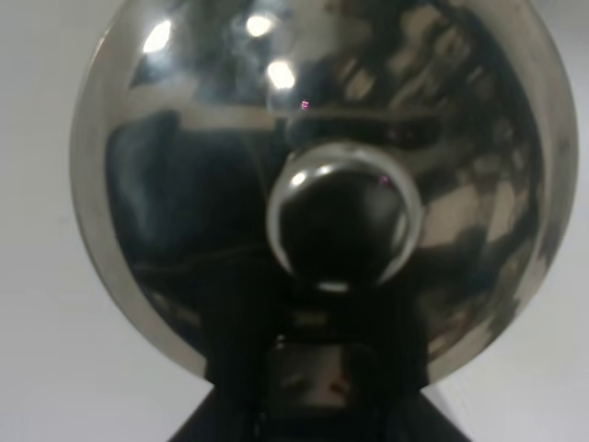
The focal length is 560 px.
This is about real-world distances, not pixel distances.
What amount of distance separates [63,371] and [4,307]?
4.7 centimetres

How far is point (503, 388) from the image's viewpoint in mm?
357

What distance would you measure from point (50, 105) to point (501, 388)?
307 mm

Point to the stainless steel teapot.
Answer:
[321, 120]

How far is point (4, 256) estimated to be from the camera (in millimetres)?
295

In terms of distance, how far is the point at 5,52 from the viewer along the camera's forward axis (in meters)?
0.265

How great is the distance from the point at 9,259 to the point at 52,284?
0.026 m

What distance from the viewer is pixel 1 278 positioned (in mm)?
299

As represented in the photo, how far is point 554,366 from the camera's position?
0.307 meters

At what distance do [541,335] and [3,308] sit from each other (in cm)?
28.6

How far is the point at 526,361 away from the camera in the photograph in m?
0.322

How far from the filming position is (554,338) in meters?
0.288

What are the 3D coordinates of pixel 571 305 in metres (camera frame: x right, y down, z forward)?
(0.126, 0.037, 0.260)

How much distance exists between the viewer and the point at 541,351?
30.4cm

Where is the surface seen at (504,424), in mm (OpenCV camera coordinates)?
(131, 127, 359)
